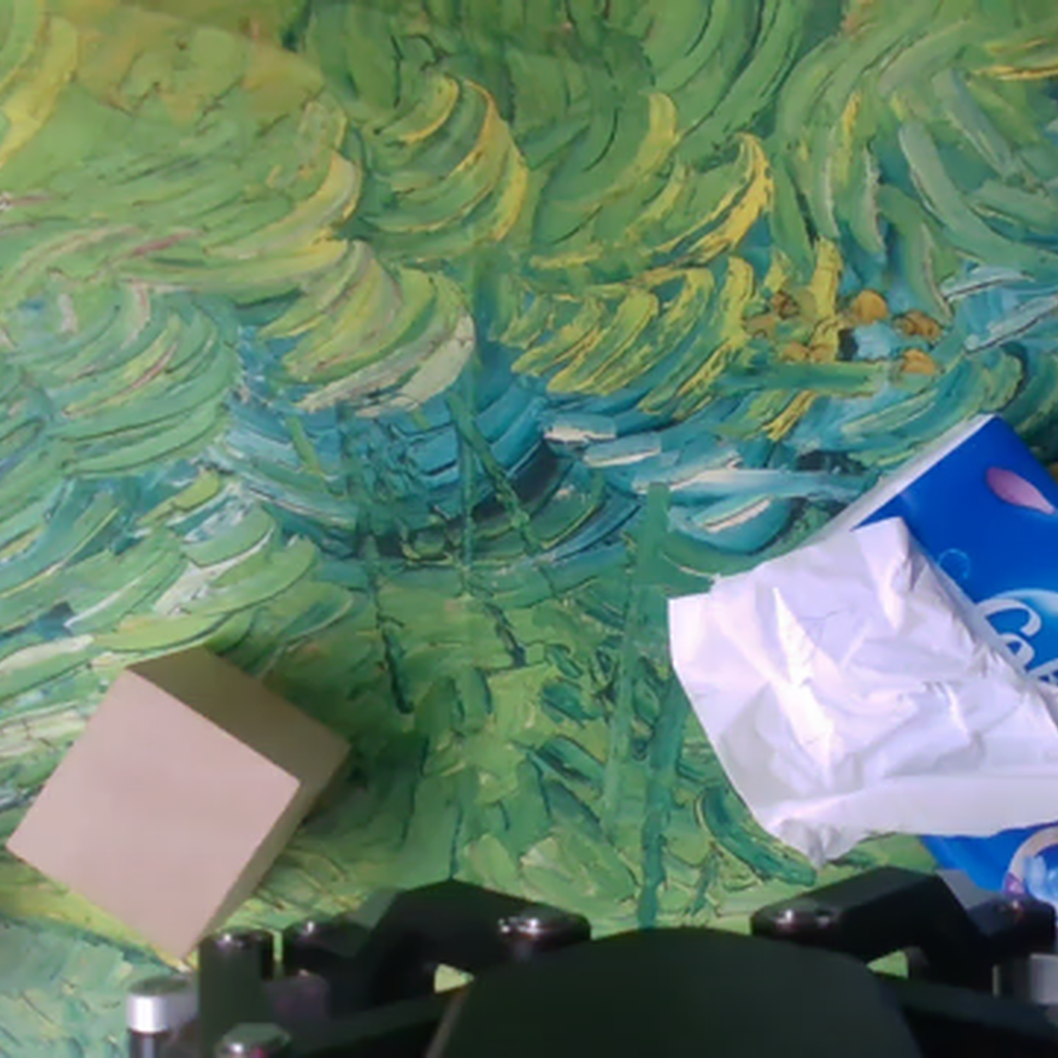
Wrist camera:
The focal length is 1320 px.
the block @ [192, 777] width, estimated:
6.2 cm
